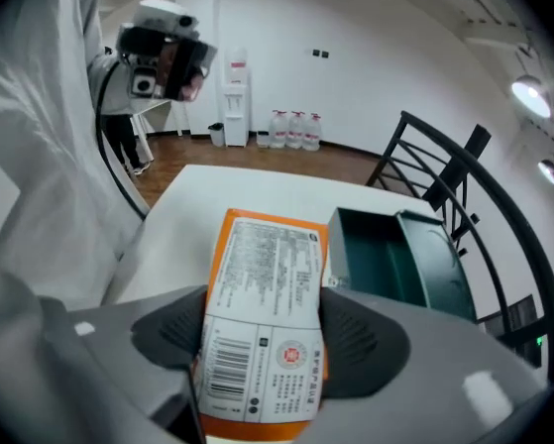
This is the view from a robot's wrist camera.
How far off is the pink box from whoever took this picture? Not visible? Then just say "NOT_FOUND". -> NOT_FOUND
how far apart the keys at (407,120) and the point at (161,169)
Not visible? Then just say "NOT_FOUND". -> NOT_FOUND
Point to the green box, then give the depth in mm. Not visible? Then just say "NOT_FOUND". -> (403,256), 222 millimeters
